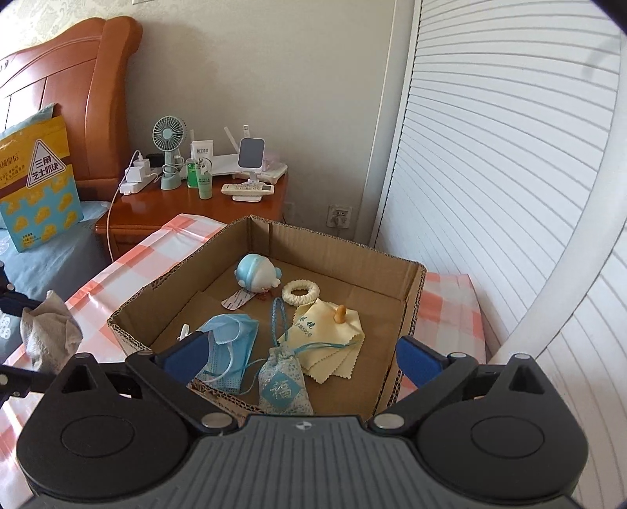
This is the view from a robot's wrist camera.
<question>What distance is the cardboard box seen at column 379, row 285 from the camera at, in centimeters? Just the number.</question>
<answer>37.8</answer>
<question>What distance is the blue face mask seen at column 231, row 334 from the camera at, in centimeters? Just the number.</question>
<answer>23.0</answer>
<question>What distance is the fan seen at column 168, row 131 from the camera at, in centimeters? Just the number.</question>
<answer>68.0</answer>
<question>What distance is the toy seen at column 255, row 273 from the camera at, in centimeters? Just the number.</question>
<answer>34.1</answer>
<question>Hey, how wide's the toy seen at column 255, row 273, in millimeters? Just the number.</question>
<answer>55</answer>
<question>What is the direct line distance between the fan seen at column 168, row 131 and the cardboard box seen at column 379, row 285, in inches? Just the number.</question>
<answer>27.1</answer>
